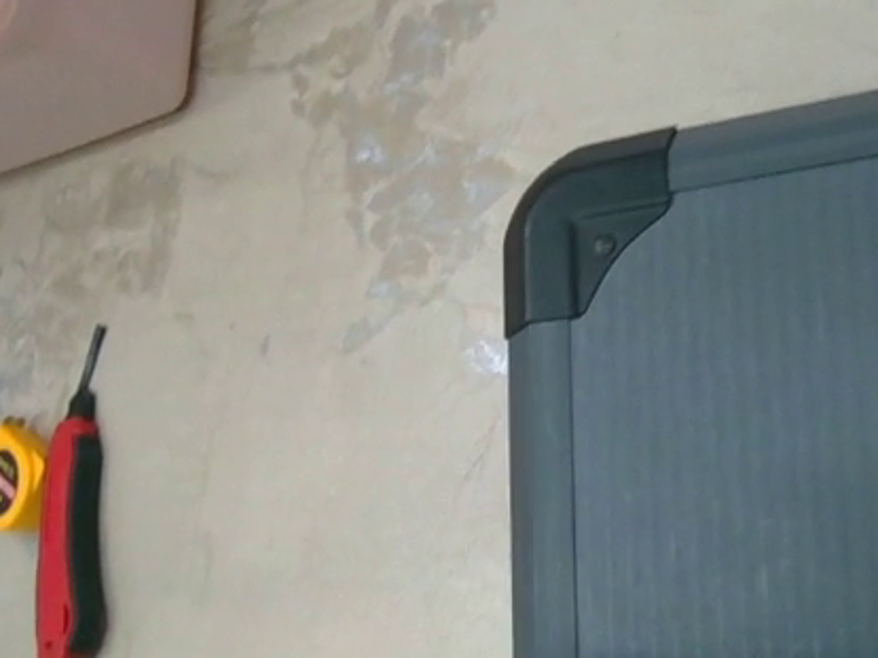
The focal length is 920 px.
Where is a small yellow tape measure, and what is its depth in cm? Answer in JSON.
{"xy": [9, 483], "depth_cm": 53.3}
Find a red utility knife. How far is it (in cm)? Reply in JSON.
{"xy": [70, 593], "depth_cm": 49.3}
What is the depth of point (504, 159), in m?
0.399
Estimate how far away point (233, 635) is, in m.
0.452
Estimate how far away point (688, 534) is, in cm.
21.4
